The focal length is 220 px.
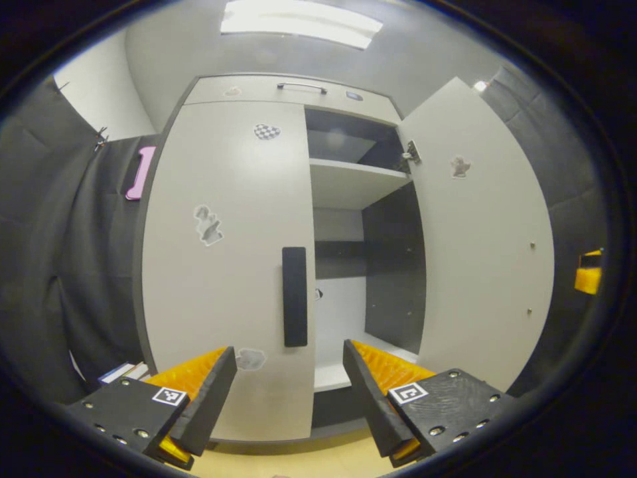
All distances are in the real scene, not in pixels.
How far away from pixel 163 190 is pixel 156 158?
8.4 cm

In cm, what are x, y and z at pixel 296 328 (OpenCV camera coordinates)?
(-2.6, 13.5, 25.9)

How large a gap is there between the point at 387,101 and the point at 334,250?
1.768ft

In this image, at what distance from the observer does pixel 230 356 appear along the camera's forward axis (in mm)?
121

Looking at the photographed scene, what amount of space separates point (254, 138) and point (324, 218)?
0.344 m

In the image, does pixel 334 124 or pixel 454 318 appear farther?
pixel 334 124

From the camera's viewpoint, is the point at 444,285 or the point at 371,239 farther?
the point at 371,239

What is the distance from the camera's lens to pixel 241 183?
0.305m

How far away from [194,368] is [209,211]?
0.253 metres

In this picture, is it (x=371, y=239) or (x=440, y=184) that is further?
(x=371, y=239)

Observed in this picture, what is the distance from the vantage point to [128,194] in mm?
648

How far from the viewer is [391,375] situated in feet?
0.300

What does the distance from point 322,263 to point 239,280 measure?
0.345 meters

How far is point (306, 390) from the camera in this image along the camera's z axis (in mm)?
268

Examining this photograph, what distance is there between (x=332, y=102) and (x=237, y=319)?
1.778ft

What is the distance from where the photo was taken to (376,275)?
58.0cm

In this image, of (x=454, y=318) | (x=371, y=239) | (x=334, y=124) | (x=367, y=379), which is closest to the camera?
(x=367, y=379)

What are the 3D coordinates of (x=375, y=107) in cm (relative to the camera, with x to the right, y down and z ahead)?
(16.5, -38.8, 44.8)

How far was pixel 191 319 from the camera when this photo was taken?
243mm

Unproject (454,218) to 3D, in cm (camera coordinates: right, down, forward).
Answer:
(25.6, -4.4, 33.6)

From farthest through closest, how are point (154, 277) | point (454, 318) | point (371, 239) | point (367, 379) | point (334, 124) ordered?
point (371, 239) → point (334, 124) → point (454, 318) → point (154, 277) → point (367, 379)

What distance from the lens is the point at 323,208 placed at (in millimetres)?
615

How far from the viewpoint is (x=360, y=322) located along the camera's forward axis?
1.987 feet
